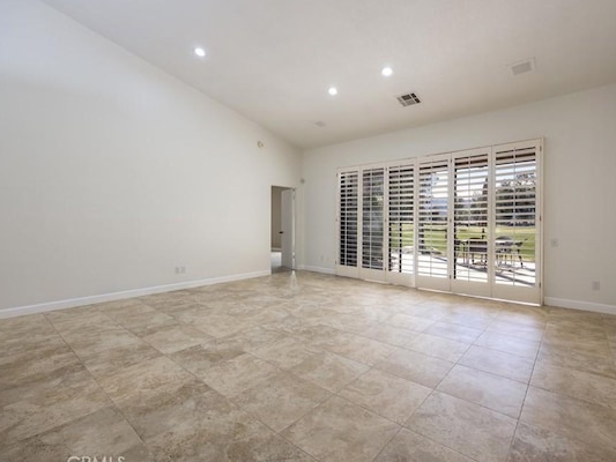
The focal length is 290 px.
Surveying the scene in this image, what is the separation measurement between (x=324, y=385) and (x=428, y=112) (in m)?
4.86

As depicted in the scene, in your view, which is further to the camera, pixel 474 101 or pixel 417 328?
pixel 474 101

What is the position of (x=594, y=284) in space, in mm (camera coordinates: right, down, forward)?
(4158, 776, 4007)

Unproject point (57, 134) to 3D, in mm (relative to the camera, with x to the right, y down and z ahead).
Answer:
(-3555, -1380, 4336)

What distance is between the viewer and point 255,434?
5.77ft

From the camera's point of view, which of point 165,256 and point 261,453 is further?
point 165,256

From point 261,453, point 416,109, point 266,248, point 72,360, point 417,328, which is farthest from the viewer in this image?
point 266,248

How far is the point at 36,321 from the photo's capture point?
393 cm

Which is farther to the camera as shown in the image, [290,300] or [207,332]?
[290,300]

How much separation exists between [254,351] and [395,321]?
1.85m

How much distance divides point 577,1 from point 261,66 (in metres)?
3.93

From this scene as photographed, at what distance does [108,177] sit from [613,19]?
677 cm

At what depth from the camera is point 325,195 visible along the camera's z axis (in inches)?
296

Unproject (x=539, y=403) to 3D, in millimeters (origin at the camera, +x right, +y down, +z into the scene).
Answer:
(1632, 1214, 1979)

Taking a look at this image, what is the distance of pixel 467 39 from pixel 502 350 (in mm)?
3556

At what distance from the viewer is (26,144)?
13.5 ft

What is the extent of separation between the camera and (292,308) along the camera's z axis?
4.36 meters

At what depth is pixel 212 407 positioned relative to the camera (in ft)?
6.71

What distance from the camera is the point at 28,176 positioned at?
414 centimetres

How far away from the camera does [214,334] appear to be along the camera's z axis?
3.41 metres

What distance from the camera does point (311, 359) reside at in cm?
271

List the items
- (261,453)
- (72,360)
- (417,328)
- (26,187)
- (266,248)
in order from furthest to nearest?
(266,248)
(26,187)
(417,328)
(72,360)
(261,453)

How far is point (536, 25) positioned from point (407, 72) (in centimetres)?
154
